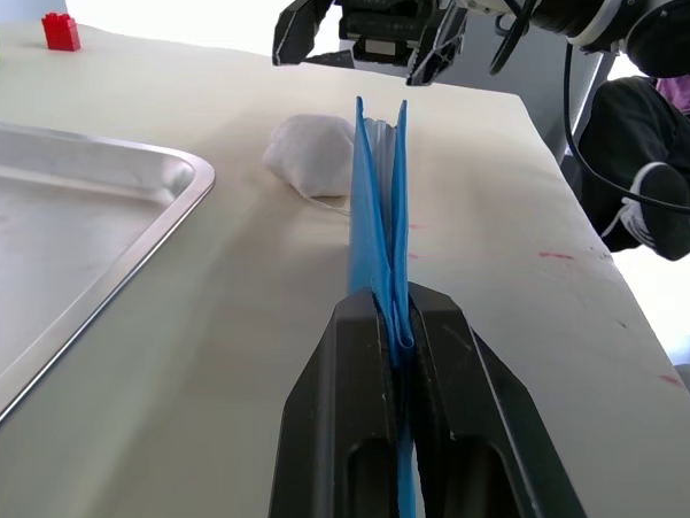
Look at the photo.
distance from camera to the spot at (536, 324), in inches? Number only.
8.6
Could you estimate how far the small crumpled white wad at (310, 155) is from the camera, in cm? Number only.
28.9
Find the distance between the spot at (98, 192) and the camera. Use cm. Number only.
28.4
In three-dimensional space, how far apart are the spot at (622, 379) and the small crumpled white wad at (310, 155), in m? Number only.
0.208
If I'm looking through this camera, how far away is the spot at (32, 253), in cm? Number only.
22.6
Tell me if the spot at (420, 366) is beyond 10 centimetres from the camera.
Nope
